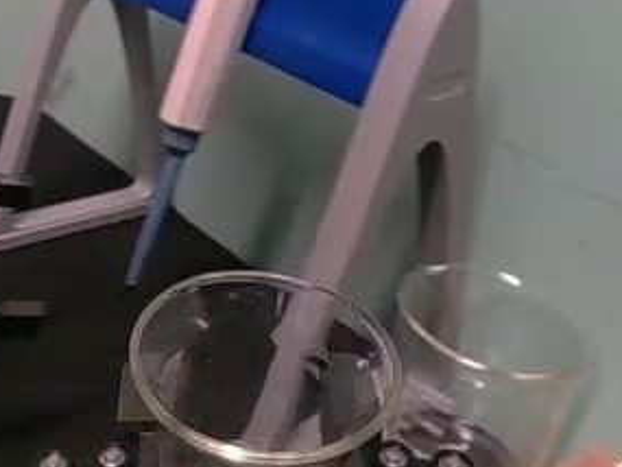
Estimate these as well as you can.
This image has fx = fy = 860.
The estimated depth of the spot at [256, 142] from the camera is 62.7 centimetres.
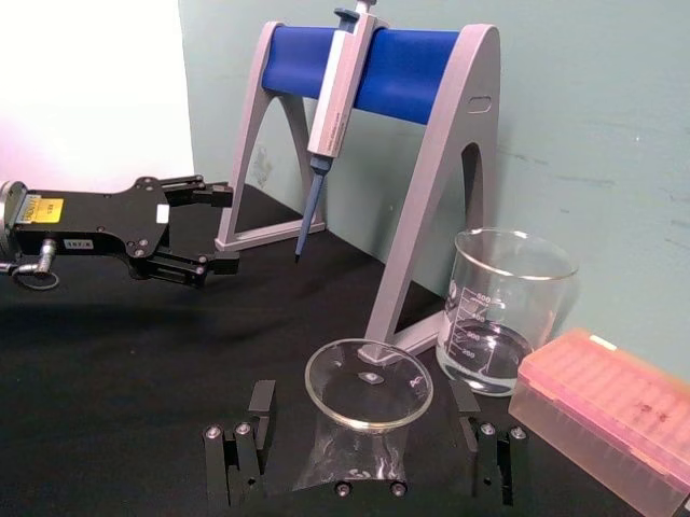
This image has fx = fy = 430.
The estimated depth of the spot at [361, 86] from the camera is 36.8 centimetres.
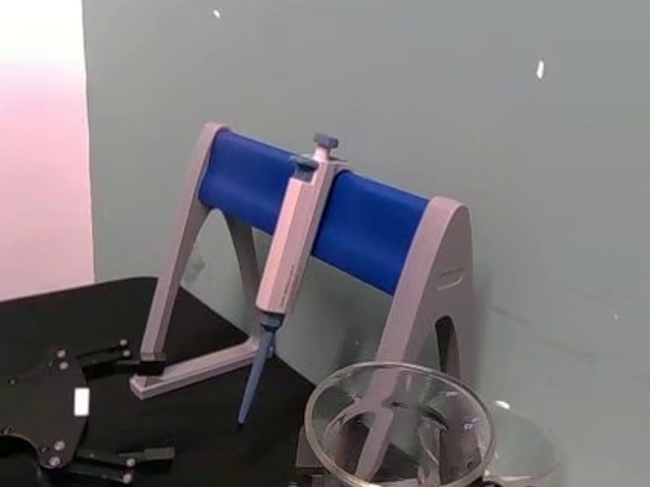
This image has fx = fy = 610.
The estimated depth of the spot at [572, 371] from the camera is 42.8 centimetres.
